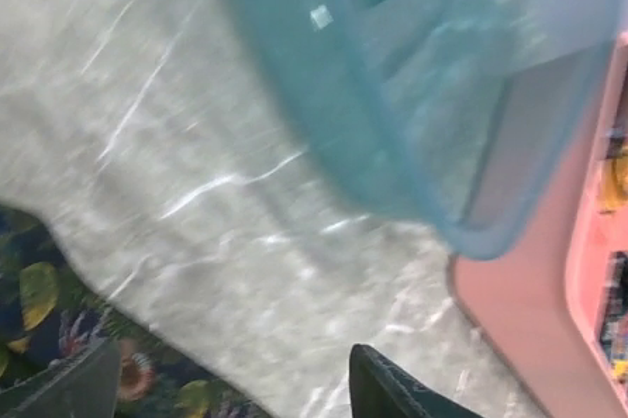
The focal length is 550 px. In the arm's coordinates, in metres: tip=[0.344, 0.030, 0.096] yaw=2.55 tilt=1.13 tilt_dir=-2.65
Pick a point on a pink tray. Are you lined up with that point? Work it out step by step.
Pink tray: pixel (532, 299)
Where the gripper would land if lowered vertically: (88, 341)
Gap right in the picture ≈ 0.269 m
Gap up in the picture ≈ 0.023 m
Picture right, in the arm's axes = (cos(yaw), sin(yaw)) = (cos(2.55), sin(2.55)) = (-0.830, 0.558)
Picture up, in the arm's axes = (-sin(yaw), cos(yaw)) = (-0.558, -0.830)
Move = gap right · picture right + gap up · picture up = 0.269 · (-0.830, 0.558) + 0.023 · (-0.558, -0.830) = (-0.236, 0.131) m
New position = tip + move = (0.344, 0.030) + (-0.236, 0.131) = (0.108, 0.161) m
Distance to move = √((-0.236)² + 0.131²) = 0.270 m
Lined up (within 0.02 m)? 0.270 ≥ 0.02, so no
